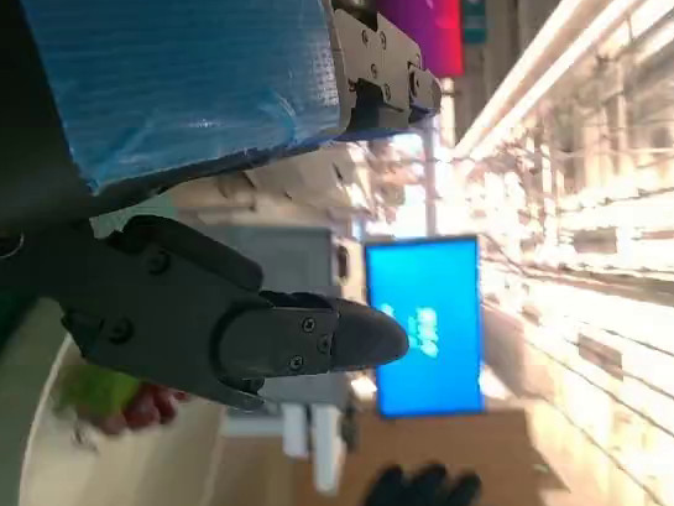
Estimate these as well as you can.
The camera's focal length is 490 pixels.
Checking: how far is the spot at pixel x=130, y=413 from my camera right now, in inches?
About 12.6 in.
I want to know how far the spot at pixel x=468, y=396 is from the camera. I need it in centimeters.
About 168.9 cm.
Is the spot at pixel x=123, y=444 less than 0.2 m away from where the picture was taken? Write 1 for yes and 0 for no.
0
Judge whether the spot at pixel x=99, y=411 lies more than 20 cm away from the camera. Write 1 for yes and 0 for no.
1
